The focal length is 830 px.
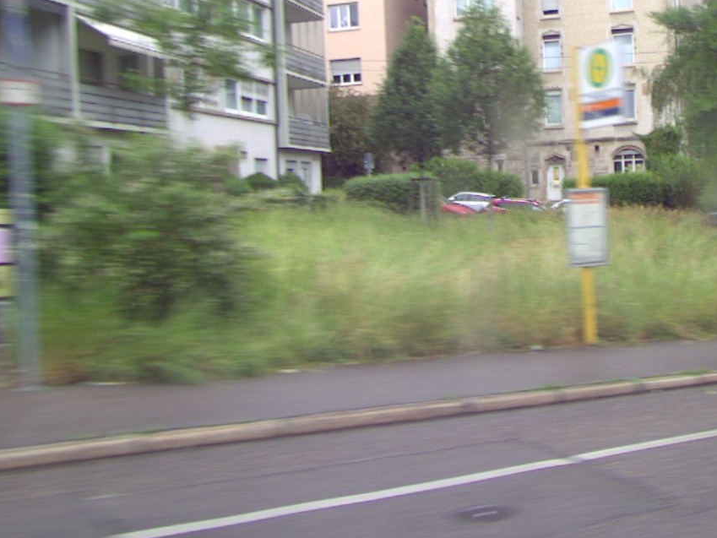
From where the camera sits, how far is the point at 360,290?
951 centimetres

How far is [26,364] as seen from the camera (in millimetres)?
7416

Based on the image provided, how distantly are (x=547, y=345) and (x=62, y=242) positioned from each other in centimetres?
517

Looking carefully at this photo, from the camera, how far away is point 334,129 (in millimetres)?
47086

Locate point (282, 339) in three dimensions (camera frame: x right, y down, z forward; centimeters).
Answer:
(-72, 66, 843)

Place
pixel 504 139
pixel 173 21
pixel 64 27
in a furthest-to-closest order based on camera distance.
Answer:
1. pixel 64 27
2. pixel 504 139
3. pixel 173 21

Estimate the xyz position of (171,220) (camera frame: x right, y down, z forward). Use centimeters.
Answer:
(-185, -49, 870)

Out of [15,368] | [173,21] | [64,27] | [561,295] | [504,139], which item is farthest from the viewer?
[64,27]

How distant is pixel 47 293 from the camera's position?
324 inches

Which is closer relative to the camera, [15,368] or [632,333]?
[15,368]

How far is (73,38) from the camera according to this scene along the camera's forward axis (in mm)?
24237

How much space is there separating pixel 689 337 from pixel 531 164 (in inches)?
1635

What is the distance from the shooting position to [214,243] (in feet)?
29.5

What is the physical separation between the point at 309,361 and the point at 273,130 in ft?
83.5

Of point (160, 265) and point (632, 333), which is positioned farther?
point (632, 333)

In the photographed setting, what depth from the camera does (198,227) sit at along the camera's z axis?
930 cm

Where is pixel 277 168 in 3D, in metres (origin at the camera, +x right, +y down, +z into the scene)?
(-3.13, -3.84, 33.44)

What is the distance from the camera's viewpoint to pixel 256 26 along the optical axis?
36.7ft

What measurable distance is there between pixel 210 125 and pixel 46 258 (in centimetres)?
2055

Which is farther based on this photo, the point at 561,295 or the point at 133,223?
the point at 561,295

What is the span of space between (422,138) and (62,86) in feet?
29.9

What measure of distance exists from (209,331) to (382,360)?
1756mm

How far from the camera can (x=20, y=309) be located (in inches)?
285
